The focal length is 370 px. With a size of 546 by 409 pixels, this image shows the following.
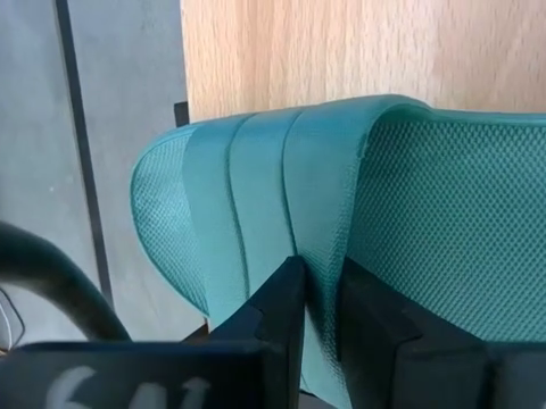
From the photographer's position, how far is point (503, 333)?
111 millimetres

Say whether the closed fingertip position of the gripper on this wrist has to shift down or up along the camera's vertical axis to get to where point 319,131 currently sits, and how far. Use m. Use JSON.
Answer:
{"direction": "up", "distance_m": 0.039}

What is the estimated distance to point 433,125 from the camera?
109 mm

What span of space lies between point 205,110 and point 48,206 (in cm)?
198.4

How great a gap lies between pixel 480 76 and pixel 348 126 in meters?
0.071

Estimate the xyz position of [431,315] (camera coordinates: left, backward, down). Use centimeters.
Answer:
(-2.9, -6.6, 2.0)

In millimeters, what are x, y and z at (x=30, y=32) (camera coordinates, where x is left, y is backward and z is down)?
(1079, -1667, -766)

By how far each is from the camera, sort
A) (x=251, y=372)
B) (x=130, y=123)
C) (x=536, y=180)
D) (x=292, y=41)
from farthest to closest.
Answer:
1. (x=130, y=123)
2. (x=292, y=41)
3. (x=536, y=180)
4. (x=251, y=372)

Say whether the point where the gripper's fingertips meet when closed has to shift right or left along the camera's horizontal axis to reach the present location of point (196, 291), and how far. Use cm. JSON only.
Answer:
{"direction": "left", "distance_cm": 4.3}

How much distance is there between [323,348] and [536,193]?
0.244 ft

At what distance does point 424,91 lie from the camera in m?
0.136

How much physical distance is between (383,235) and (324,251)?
0.035 metres

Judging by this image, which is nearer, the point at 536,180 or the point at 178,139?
the point at 536,180

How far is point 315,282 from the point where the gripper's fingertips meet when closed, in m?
0.013

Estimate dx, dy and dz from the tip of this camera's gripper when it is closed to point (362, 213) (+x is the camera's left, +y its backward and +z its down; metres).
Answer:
(-0.015, -0.010, -0.017)

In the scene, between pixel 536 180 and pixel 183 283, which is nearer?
pixel 536 180

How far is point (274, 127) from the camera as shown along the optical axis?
10.4 cm

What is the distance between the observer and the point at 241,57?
0.169 m

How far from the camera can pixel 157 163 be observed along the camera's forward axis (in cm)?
14.2

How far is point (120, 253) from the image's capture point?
1673 mm

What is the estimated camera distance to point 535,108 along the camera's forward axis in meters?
0.121

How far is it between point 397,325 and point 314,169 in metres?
0.044

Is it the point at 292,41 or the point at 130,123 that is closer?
the point at 292,41

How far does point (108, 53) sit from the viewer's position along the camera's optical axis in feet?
4.855

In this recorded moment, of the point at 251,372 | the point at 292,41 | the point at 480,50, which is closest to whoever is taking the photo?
the point at 251,372

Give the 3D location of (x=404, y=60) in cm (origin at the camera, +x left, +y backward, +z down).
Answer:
(-4.9, -13.7, -5.4)

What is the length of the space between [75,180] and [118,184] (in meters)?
0.278
